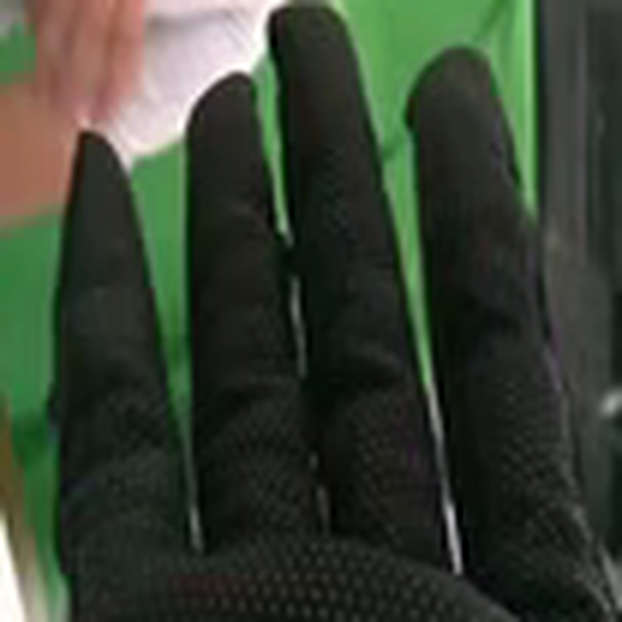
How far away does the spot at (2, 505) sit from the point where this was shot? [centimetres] 48.8 centimetres
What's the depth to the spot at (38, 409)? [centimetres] 115.4 centimetres
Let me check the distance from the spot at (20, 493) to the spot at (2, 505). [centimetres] 4.5 centimetres
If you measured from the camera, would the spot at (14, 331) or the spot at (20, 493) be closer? The spot at (20, 493)
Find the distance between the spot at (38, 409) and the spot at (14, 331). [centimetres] 8.5 centimetres
